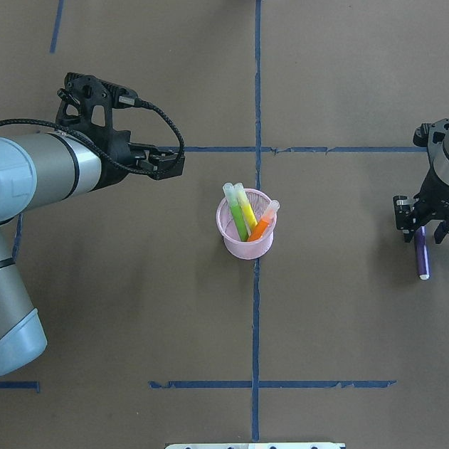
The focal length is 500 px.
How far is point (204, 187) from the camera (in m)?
0.869
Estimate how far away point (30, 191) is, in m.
0.473
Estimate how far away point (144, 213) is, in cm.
85.4
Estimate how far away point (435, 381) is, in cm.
75.9
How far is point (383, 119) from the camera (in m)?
0.927
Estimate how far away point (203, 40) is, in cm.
98.0
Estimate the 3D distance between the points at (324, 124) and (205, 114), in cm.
22.1
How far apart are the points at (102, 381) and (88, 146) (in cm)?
39.4
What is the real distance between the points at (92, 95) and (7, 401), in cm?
49.1
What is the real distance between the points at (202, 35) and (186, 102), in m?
0.155
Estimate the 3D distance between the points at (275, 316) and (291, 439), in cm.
18.0
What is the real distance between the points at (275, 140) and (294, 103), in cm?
8.7
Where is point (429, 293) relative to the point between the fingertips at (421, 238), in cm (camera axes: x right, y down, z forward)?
0.6, 8.9, -2.2
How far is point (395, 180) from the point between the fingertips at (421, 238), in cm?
11.5
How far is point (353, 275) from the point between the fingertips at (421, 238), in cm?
13.2
